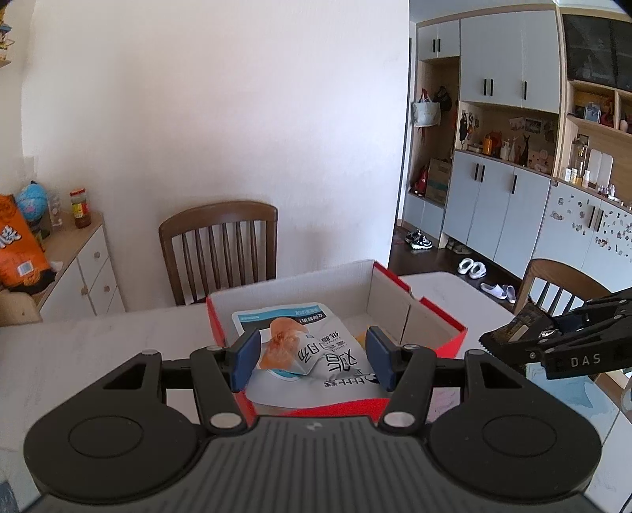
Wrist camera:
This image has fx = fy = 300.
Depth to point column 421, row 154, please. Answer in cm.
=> 286.0
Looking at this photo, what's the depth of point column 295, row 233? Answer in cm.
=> 125.6
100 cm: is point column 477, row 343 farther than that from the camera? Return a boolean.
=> False
